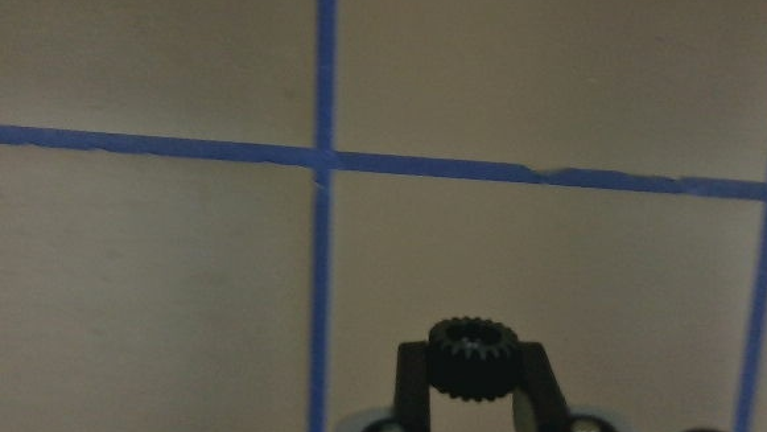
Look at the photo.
Input: Can the hand, opened 1.1 cm, get around the small dark toothed bearing gear @ column 473, row 358?
Output: No.
Input: Can you tell how far the small dark toothed bearing gear @ column 473, row 358 is from the camera? A rough figure will do.
Output: Roughly 14 cm.
